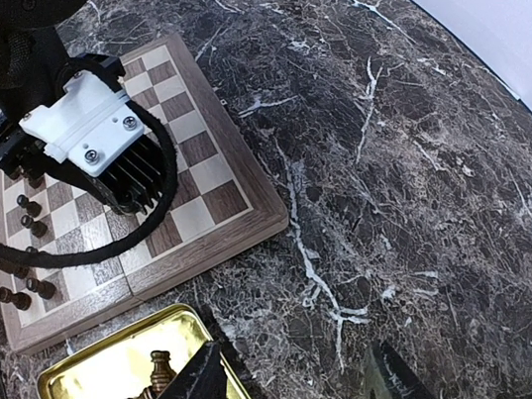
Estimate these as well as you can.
[INFO] remaining stroke from fingertips to the pawn at (33, 209): 16.2 centimeters
[INFO] gripper centering move for the gold tray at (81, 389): 18.2 centimeters to the left, 16.3 centimeters down
[INFO] TCP lateral offset to the pawn at (33, 209): 25.3 centimeters to the left
[INFO] left/right shift for the board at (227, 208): 5.5 centimeters to the left
[INFO] the gold tray z-depth: 21.4 centimeters
